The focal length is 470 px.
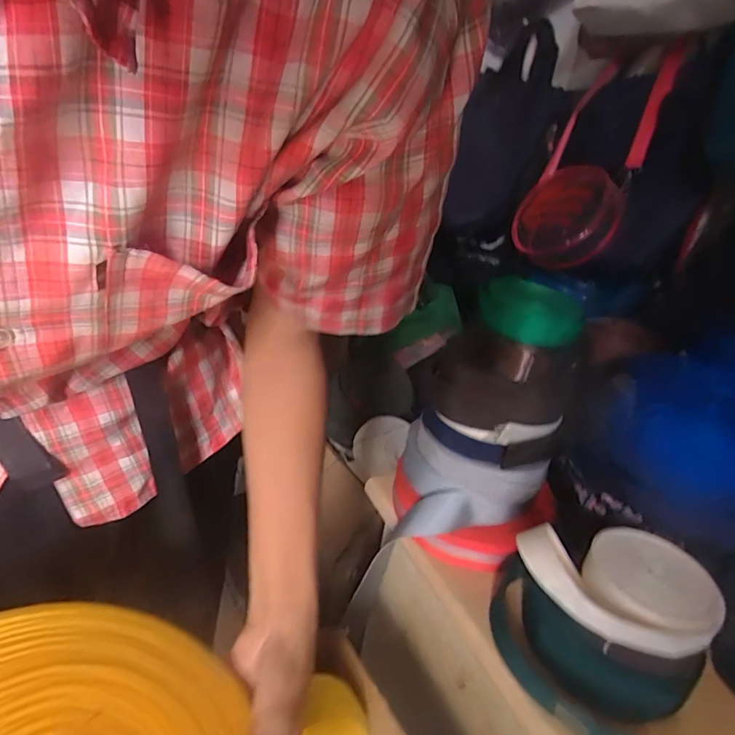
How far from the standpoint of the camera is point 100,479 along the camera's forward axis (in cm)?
36.4

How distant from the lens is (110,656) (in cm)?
27.8

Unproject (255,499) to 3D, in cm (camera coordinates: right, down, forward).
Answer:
(-9.0, 10.5, 37.2)

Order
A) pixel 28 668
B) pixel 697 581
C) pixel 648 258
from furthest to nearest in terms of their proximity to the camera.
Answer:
pixel 648 258 → pixel 697 581 → pixel 28 668

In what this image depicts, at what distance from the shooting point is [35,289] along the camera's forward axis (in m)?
0.19

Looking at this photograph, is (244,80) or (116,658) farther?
(116,658)

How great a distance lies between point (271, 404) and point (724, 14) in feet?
2.91

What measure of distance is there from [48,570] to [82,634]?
0.478 ft

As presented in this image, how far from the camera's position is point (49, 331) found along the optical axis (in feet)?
0.71

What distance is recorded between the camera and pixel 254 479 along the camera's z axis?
37.5 cm

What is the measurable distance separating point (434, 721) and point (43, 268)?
58.3cm

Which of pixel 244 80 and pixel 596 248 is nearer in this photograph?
pixel 244 80

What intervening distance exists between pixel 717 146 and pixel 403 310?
0.74 metres

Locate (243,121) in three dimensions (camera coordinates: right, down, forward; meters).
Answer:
(-0.051, -0.102, 0.192)

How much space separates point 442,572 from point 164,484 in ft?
0.87

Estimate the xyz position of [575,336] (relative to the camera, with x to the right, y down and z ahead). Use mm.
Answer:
(183, -27, 409)

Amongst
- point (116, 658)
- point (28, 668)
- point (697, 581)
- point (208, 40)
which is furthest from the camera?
point (697, 581)

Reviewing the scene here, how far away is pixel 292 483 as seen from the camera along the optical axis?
1.200ft

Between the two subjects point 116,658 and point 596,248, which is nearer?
point 116,658

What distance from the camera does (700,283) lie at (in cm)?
75.7

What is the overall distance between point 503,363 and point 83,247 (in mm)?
335

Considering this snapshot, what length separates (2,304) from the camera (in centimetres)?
18.9

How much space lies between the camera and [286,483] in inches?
14.43
